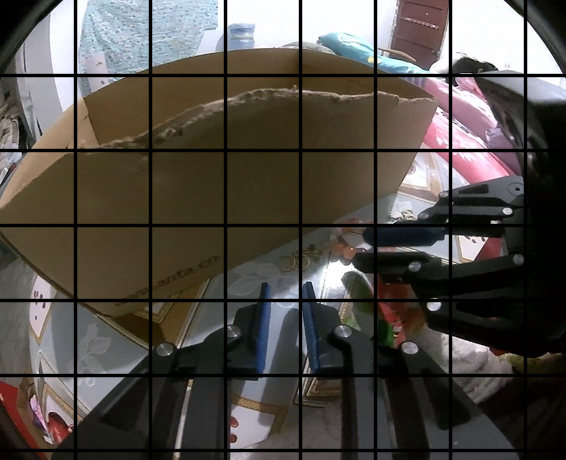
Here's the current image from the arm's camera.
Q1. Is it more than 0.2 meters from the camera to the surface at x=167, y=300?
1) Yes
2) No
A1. 2

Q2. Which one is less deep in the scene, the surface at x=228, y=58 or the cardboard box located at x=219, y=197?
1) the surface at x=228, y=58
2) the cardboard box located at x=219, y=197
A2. 2

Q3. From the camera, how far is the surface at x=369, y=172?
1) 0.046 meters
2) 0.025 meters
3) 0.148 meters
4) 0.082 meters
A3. 3

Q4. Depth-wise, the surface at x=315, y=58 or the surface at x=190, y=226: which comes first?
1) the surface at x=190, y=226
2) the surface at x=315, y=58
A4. 1

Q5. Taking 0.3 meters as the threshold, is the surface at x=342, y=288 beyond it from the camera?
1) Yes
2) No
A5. 2

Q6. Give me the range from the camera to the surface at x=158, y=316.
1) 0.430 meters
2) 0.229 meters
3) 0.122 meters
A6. 3

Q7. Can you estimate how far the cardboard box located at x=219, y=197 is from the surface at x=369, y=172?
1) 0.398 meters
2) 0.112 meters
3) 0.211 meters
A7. 2

